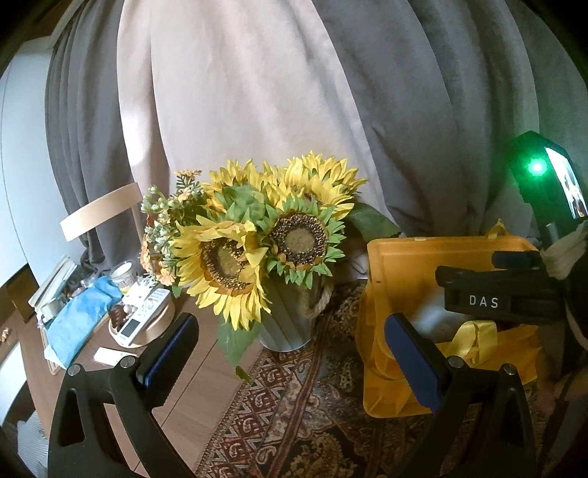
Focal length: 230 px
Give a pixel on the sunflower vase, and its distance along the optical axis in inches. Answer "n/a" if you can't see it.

(290, 312), 11 inches

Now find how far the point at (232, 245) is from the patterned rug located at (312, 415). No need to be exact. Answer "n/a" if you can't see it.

9 inches

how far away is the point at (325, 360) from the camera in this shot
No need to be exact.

12 inches

